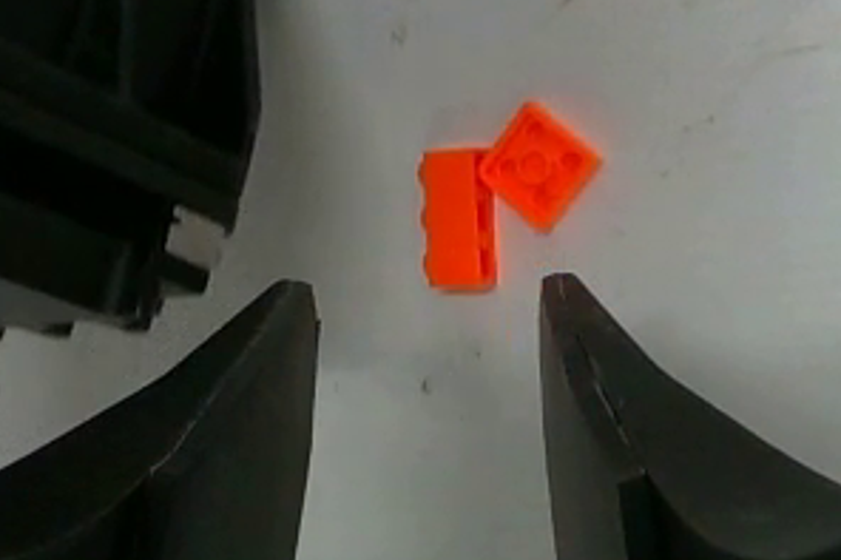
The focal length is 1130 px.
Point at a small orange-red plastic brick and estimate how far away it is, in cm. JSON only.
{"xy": [538, 163], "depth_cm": 18.9}
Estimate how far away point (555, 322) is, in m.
0.122
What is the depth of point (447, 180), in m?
0.193
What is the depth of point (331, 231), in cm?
21.0
